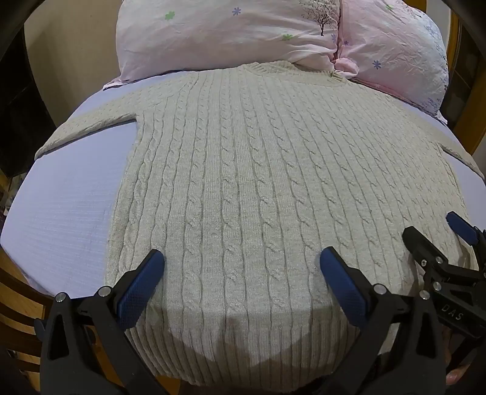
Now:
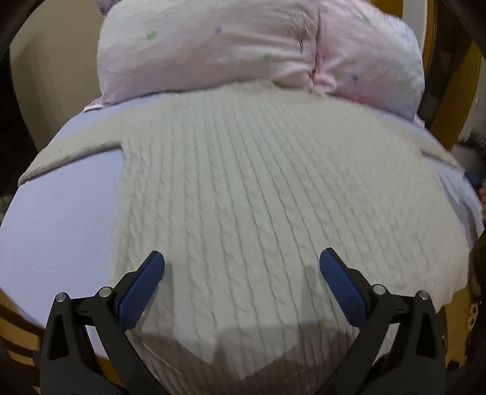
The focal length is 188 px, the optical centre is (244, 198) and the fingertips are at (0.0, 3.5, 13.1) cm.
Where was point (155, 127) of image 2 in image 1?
[170, 102]
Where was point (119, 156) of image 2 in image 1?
[133, 127]
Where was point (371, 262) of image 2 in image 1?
[378, 256]
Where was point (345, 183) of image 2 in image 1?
[360, 167]
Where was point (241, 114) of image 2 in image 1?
[257, 92]
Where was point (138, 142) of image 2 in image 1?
[153, 114]
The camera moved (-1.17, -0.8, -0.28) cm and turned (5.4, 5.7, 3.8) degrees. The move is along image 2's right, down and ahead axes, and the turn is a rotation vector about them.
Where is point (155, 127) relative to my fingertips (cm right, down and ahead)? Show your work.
Match in image 1: (170, 102)
Lens distortion: large, but it mostly cancels out here
With the camera's turn undone = (170, 102) rotated by (-5.4, -5.7, -3.8) degrees = (145, 125)
Disparity in x = 145 - 155 = -10 px
Pixels from centre = 145 - 244 = -99 px
Depth = (focal length * move right - pixels from centre * move ahead) / disparity = (188 * (-1.17) - (-99) * (-0.28)) / (-10) = (-219.96 - 27.72) / (-10) = -247.68 / (-10) = 24.8 cm
Right of the camera: about -13.5 cm
Down from the camera: about -10.9 cm
From the fingertips = (right, down, depth) - fingertips = (-13.5, -10.9, 24.8) - (0.0, 3.5, 13.1) = (-13.5, -14.4, 11.7) cm
If I closed now, would that point be between the fingertips? no
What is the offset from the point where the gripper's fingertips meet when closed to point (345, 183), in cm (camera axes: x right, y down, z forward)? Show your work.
Match in image 1: (360, 167)
Lens distortion: too large to triangulate
Depth by eye: about 20.7 cm
Right of the camera: about 12.5 cm
Down from the camera: about -1.9 cm
From the fingertips = (right, down, depth) - fingertips = (12.5, -1.9, 20.7) - (0.0, 3.5, 13.1) = (12.5, -5.4, 7.6) cm
If I closed now, would that point be between the fingertips? no
